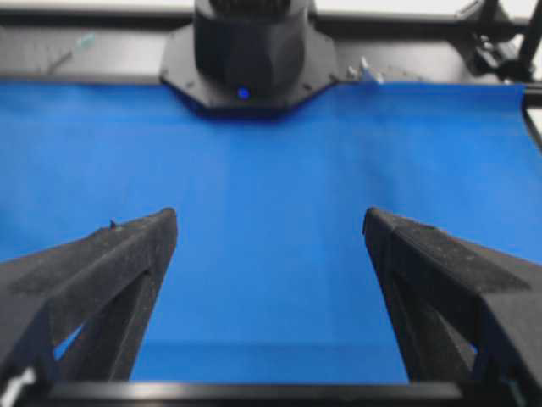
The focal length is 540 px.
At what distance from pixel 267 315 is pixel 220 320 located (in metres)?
0.035

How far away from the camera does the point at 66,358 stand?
128mm

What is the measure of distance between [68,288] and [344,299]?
335mm

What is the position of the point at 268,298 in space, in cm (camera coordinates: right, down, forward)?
(0.5, 7.5, 41.2)

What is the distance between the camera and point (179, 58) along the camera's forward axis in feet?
1.978

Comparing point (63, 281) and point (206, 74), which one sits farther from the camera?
point (206, 74)

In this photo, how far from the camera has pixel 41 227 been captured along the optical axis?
1.491ft

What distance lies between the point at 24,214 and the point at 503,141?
470mm

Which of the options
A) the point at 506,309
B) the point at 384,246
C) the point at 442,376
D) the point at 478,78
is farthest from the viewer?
the point at 478,78

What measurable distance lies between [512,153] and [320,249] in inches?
9.61

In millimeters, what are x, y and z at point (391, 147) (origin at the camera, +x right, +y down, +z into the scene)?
(131, -53, 543)

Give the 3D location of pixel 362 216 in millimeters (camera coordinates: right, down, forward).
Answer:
(89, 14, 475)

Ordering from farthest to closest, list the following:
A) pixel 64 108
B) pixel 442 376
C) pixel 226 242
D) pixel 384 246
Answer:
pixel 64 108 > pixel 226 242 > pixel 384 246 > pixel 442 376

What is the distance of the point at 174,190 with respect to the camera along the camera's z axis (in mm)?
490

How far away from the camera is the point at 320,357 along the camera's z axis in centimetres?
37.9

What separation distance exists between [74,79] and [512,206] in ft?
1.539

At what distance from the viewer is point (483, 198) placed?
497mm

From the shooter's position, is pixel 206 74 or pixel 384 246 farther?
pixel 206 74

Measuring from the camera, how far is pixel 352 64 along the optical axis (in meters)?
0.652

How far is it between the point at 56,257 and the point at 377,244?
0.276 ft

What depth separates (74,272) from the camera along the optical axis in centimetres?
10.6

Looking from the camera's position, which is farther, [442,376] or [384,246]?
[384,246]

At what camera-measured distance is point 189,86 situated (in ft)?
1.860
